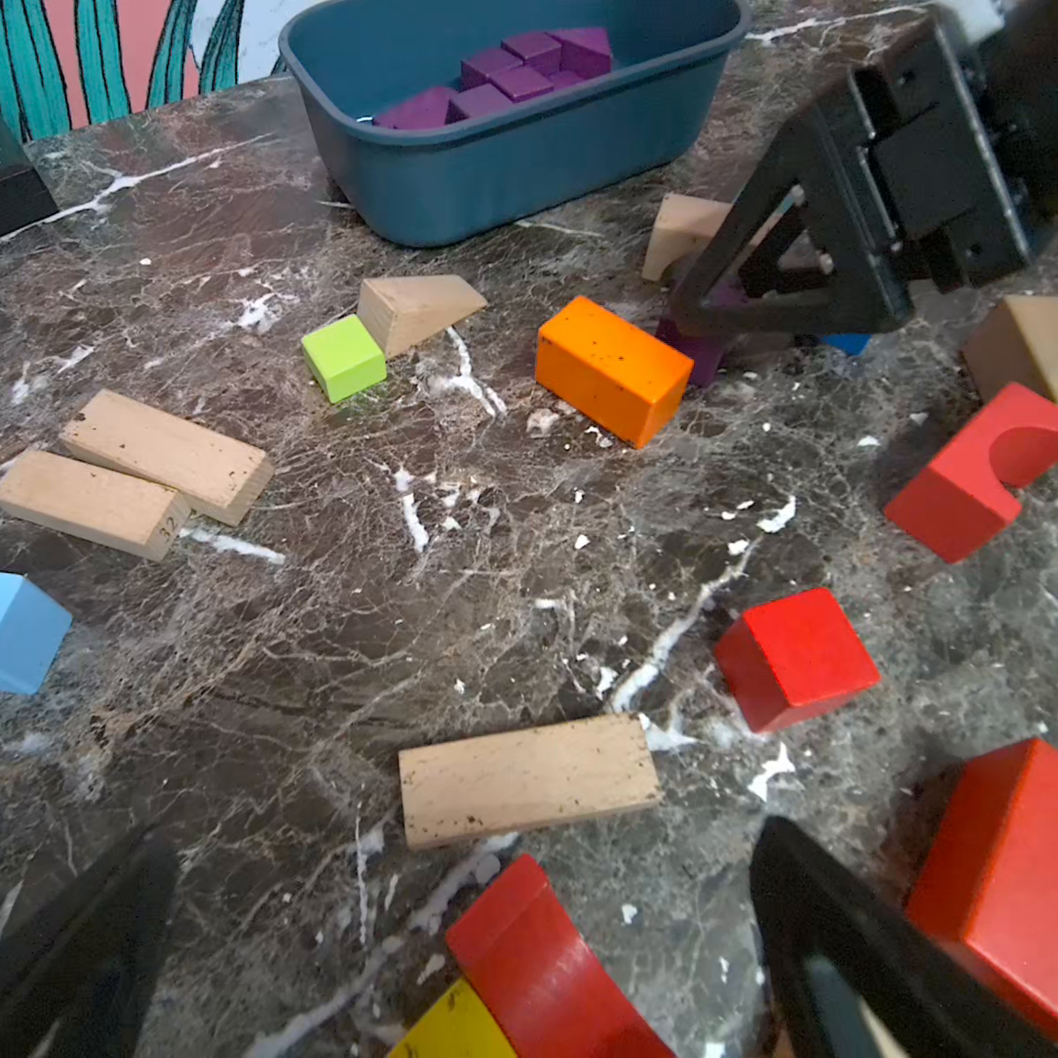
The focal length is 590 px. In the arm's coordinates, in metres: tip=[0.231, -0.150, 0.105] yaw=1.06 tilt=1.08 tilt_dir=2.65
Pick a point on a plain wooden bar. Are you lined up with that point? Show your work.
Plain wooden bar: at (528, 778)
Going straight down, the gripper lands at: (471, 897)
Error right in the picture ≈ 0.017 m
Error up in the picture ≈ 0.027 m
Picture right, in the arm's axes = (cos(yaw), sin(yaw)) = (cos(1.06), sin(1.06)) = (0.489, 0.872)
Picture up, in the arm's axes = (-sin(yaw), cos(yaw)) = (-0.872, 0.489)
Move = error right × picture right + error up × picture up = 0.017 × (0.489, 0.872) + 0.027 × (-0.872, 0.489) = (-0.015, 0.028) m
Goal = tip + move = (0.231, -0.150) + (-0.015, 0.028) = (0.216, -0.122) m
Length of the move = √((-0.015)² + 0.028²) = 0.032 m
Lined up (within 0.02 m)? 0.032 ≥ 0.02, so no
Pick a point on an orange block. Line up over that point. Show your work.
Orange block: at (612, 366)
Going straight down, the gripper lands at: (471, 897)
Error right in the picture ≈ 0.061 m
Error up in the picture ≈ 0.169 m
Picture right, in the arm's axes = (cos(yaw), sin(yaw)) = (cos(1.06), sin(1.06)) = (0.489, 0.872)
Picture up, in the arm's axes = (-sin(yaw), cos(yaw)) = (-0.872, 0.489)
Move = error right × picture right + error up × picture up = 0.061 × (0.489, 0.872) + 0.169 × (-0.872, 0.489) = (-0.118, 0.136) m
Goal = tip + move = (0.231, -0.150) + (-0.118, 0.136) = (0.113, -0.014) m
Length of the move = √((-0.118)² + 0.136²) = 0.180 m
Lined up before the move (within 0.02 m)? 0.180 ≥ 0.02, so no
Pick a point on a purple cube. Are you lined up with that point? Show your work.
Purple cube: at (695, 354)
Going straight down, the gripper lands at: (471, 897)
Error right in the picture ≈ 0.103 m
Error up in the picture ≈ 0.191 m
Picture right, in the arm's axes = (cos(yaw), sin(yaw)) = (cos(1.06), sin(1.06)) = (0.489, 0.872)
Picture up, in the arm's axes = (-sin(yaw), cos(yaw)) = (-0.872, 0.489)
Move = error right × picture right + error up × picture up = 0.103 × (0.489, 0.872) + 0.191 × (-0.872, 0.489) = (-0.116, 0.183) m
Goal = tip + move = (0.231, -0.150) + (-0.116, 0.183) = (0.115, 0.033) m
Length of the move = √((-0.116)² + 0.183²) = 0.217 m
Lined up (within 0.02 m)? 0.217 ≥ 0.02, so no
